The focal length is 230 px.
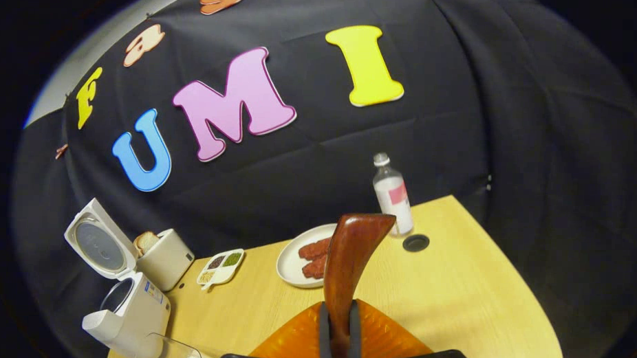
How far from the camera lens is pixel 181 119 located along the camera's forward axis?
61.7cm

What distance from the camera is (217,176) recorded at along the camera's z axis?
0.67 metres

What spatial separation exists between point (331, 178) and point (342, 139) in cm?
13.5

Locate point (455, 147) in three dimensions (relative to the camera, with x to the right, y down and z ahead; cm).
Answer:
(43.2, -12.9, 60.0)

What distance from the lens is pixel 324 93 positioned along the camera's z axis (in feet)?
1.90

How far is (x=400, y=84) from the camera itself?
0.56 metres

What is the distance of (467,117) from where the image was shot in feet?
1.86

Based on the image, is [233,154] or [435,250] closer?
[435,250]

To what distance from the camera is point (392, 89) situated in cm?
56.3

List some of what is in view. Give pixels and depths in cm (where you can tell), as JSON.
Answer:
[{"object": "wooden spoon", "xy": [346, 263], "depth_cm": 9.9}, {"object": "bottle", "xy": [393, 194], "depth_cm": 38.3}, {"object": "rice cooker", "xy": [128, 310]}]

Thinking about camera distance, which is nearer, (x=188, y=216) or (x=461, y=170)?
(x=461, y=170)

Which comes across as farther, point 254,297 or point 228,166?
point 228,166

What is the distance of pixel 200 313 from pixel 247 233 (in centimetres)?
38.0

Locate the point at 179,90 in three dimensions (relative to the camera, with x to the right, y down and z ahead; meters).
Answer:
(-0.475, -0.360, 0.582)

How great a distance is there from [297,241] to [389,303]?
0.30m

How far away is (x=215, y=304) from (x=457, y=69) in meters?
1.04

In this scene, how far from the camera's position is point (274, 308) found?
1.144 feet

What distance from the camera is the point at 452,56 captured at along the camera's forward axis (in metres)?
0.51
